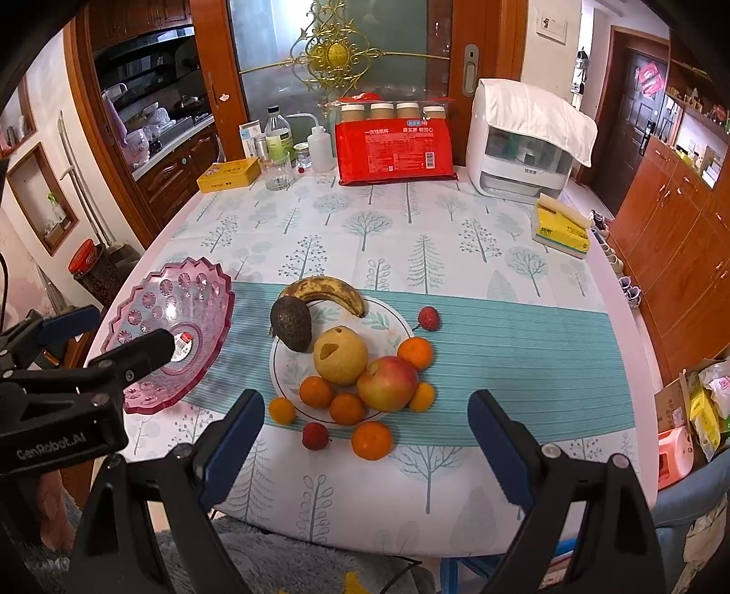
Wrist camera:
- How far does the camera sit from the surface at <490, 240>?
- 51.0 centimeters
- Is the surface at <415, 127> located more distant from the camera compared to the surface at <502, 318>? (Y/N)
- Y
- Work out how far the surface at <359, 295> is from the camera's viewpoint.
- 40.9 centimeters
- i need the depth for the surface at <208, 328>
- 39.6 centimeters
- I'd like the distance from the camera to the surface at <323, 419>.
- 32.8 centimeters
